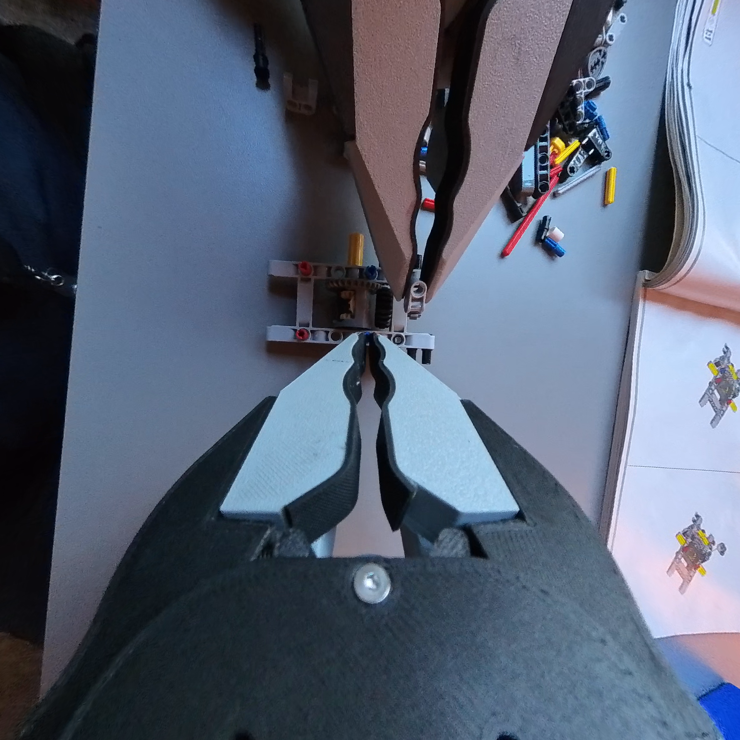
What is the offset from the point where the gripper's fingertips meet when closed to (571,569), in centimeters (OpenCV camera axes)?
(3.7, 5.0, -9.7)

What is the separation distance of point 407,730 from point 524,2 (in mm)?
157

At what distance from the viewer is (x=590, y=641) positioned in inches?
1.73

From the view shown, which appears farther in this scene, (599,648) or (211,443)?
(211,443)

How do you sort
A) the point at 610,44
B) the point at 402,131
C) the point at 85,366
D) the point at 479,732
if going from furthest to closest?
1. the point at 610,44
2. the point at 85,366
3. the point at 402,131
4. the point at 479,732

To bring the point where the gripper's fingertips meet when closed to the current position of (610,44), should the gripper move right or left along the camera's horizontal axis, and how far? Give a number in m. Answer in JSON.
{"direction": "right", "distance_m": 0.155}

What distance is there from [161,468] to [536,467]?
17.1 centimetres

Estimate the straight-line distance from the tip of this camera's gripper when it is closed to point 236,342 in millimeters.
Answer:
71

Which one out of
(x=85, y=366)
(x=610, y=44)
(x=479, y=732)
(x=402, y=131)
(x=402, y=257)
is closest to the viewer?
(x=479, y=732)

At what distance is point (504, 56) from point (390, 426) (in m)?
0.114

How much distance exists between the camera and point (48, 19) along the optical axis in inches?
27.68

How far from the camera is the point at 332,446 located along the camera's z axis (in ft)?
0.260

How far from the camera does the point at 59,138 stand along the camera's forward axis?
0.225 metres

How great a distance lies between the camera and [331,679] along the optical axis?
0.132 ft

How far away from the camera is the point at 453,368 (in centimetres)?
19.4

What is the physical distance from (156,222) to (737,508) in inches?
17.93

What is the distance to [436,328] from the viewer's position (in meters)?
0.190

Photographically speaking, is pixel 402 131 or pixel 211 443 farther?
pixel 211 443

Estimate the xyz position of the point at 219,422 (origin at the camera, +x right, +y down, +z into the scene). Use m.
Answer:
(-0.079, 0.028, 0.164)

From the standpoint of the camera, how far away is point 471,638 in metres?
0.044

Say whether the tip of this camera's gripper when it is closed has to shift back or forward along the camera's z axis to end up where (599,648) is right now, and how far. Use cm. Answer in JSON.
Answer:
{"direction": "back", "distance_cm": 11.0}

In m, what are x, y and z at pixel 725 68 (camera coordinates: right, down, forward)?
(0.261, -0.221, 0.228)

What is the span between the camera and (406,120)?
0.320 feet

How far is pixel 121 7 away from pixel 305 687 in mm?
259

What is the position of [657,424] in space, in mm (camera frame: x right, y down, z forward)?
(210, 40, 227)

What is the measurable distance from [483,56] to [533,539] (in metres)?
0.129
